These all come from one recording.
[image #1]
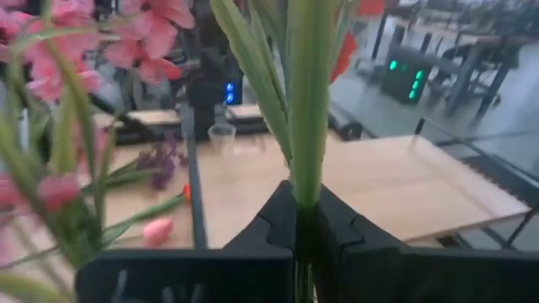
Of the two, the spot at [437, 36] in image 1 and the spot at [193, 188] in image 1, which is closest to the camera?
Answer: the spot at [193, 188] in image 1
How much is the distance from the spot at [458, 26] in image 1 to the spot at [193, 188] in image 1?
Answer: 3.947 metres
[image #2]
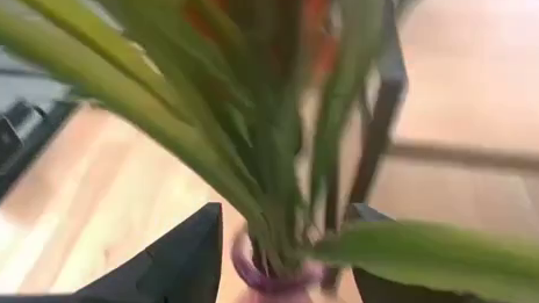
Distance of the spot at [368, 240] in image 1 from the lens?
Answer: 0.061 metres
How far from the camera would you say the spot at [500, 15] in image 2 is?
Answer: 0.283 metres
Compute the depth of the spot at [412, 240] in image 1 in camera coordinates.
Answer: 0.294 metres
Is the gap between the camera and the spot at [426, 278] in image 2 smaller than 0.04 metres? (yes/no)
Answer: no
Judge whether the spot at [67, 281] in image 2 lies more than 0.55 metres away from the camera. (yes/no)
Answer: no
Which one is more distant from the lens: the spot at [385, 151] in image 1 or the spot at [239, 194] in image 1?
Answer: the spot at [385, 151] in image 1
